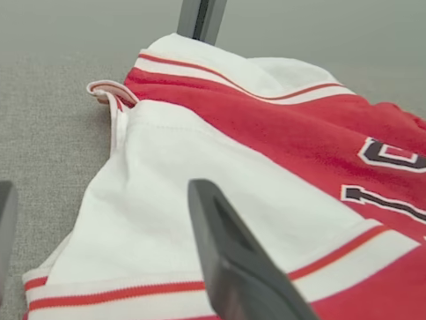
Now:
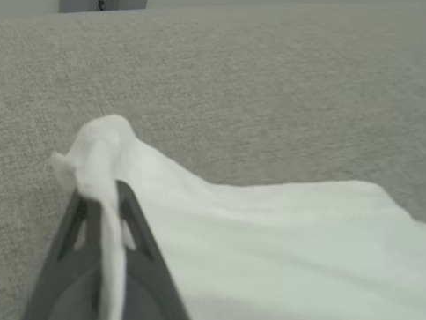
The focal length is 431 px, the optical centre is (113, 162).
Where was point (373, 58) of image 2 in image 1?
[360, 77]
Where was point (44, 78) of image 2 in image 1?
hidden
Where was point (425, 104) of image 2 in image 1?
[387, 97]
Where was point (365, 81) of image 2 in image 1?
[347, 84]
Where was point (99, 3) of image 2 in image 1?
hidden
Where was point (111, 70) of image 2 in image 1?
hidden
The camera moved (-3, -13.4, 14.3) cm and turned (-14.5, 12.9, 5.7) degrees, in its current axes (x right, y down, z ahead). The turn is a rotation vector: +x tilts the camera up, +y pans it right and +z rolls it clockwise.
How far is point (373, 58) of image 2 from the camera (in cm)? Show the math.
Same point in image 1: (360, 77)
Lens distortion: small
Without the rotation = (360, 77) rotated by (14.5, -12.9, -5.7) degrees = (245, -51)
Shift in x = 245 − 373 = -128 px
Pixels from centre = 245 − 113 = 132 px
Depth = (focal length × move right − pixels from centre × move ahead) / shift = (431 × (-3) − 132 × 14.3) / (-128) = (-1293 − 1887.6) / (-128) = -3180.6 / (-128) = 24.8 cm
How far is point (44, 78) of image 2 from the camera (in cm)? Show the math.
Same point in image 1: hidden, so can't triangulate
Estimated depth ≈ 18.8 cm
